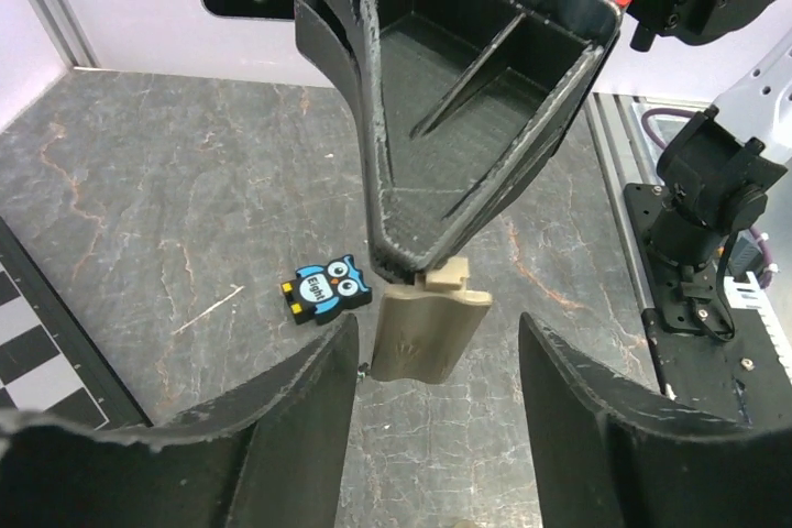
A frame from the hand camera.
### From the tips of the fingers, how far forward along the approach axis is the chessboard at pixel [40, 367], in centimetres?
7.4

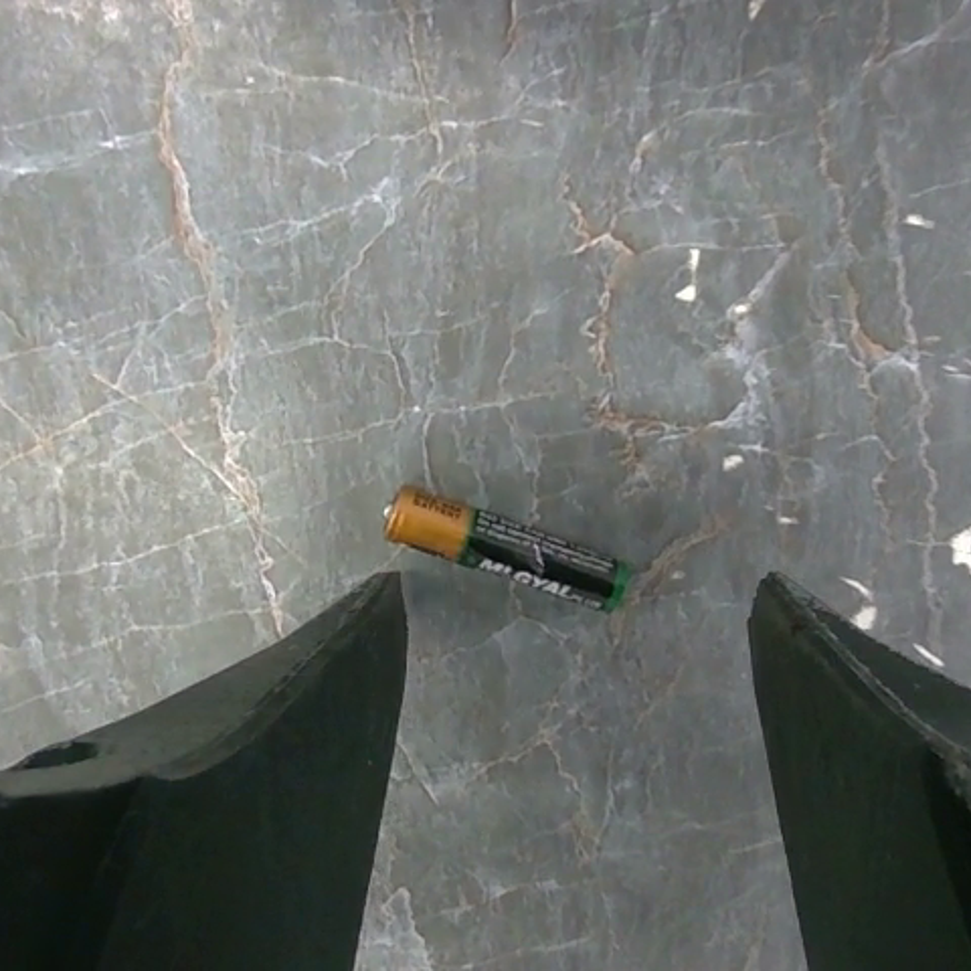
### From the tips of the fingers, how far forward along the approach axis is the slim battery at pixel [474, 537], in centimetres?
0.6

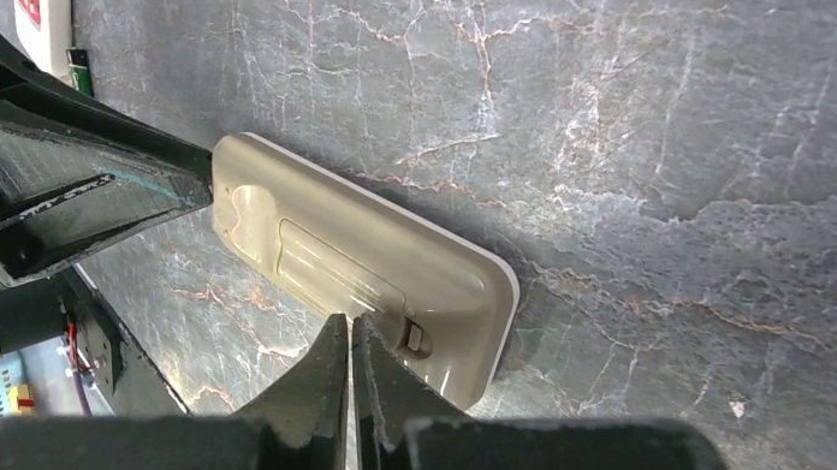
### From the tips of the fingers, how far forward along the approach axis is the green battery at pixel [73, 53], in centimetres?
20.5

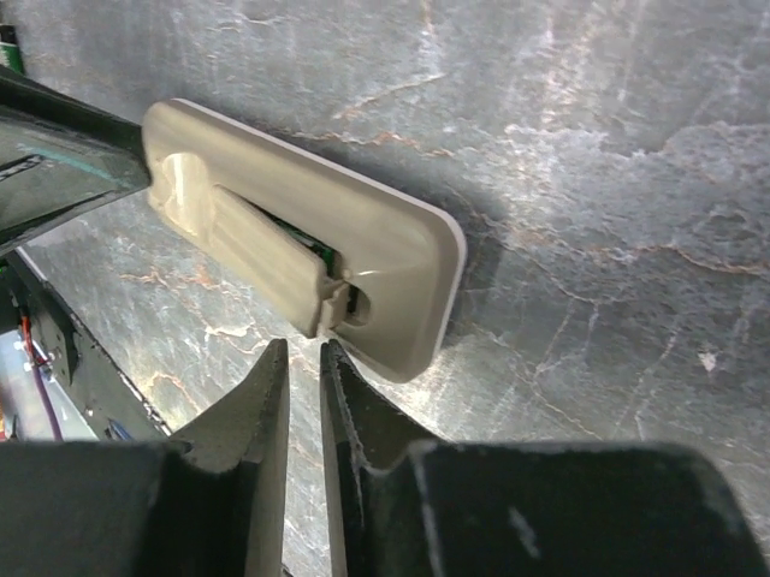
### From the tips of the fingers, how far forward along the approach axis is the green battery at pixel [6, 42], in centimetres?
20.7

